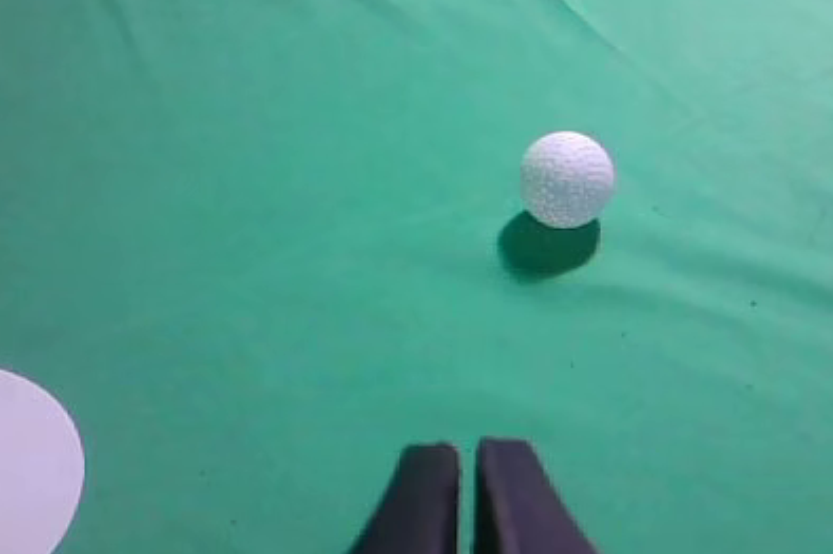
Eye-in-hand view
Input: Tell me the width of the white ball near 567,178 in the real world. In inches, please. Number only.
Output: 1.5
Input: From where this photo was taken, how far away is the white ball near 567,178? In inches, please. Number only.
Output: 16.4
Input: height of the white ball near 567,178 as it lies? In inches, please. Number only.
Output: 1.6
